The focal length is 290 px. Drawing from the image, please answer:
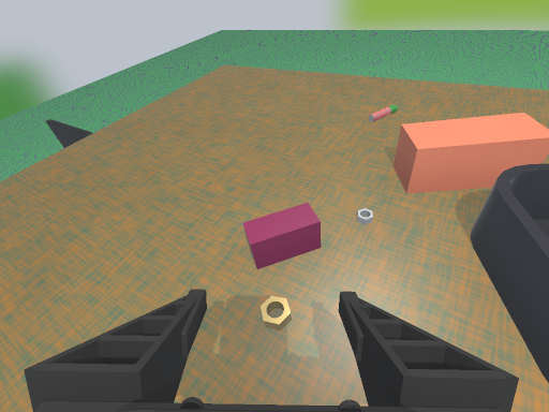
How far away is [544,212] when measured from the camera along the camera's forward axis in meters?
0.230

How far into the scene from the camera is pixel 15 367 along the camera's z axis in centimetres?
20.0

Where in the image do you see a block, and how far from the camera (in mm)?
(283, 235), 220 mm

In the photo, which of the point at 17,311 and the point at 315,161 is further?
the point at 315,161

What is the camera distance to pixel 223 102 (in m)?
0.510

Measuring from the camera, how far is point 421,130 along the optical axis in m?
0.269

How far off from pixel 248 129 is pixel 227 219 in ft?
0.615

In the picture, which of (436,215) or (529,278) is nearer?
(529,278)

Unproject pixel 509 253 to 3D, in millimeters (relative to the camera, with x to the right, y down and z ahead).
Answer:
(152, 31, 184)

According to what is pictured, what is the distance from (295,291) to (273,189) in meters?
0.127

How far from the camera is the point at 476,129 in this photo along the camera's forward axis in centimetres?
25.9

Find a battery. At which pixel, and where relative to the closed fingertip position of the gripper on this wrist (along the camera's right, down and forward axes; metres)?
(383,113), offset (0.150, -0.168, 0.267)

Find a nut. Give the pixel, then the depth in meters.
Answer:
(271, 306), 0.206 meters

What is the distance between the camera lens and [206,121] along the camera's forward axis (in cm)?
46.0

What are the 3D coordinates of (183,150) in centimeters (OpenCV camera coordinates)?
(-12.7, -7.7, 39.9)

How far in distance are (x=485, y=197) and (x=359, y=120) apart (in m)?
0.192

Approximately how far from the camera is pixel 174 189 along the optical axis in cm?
33.4

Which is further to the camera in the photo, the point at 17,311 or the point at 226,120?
the point at 226,120

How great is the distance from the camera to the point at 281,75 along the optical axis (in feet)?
1.893

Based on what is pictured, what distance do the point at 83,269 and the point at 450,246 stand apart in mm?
319
